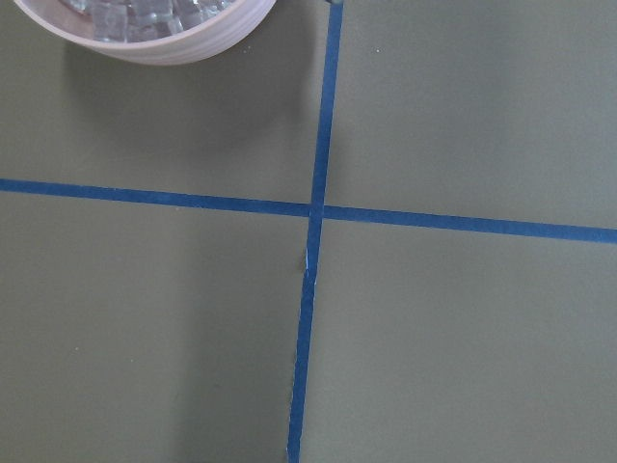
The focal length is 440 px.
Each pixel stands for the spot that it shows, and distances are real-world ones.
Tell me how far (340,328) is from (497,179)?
0.161 m

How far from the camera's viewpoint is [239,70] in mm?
349

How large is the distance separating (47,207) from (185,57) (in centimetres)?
17.9

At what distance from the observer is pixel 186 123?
1.155 ft

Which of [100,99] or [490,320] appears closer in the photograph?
[490,320]

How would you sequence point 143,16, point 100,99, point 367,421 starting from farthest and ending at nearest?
point 100,99, point 367,421, point 143,16

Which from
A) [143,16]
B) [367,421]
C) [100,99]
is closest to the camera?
[143,16]

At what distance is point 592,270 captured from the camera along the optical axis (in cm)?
32.1

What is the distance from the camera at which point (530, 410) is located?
0.322 m

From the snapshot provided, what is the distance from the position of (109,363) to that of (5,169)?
181 millimetres

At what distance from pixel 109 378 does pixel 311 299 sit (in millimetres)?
173

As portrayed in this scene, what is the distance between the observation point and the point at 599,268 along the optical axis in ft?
1.053

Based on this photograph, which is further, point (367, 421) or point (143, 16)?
point (367, 421)

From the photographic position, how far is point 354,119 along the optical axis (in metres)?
0.340

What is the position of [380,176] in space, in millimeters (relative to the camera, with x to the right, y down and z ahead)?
(54, -41, 337)

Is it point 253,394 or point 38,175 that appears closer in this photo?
point 253,394

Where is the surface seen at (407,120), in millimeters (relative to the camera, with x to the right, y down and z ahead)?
(74, -83, 336)

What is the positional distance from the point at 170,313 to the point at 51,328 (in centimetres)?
9.9

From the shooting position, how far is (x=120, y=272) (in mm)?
353

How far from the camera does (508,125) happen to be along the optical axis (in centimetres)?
33.0

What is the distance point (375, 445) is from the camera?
0.331 metres

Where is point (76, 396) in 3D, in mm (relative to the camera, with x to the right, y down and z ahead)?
(-185, 133, 353)

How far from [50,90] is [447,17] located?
1.055 feet
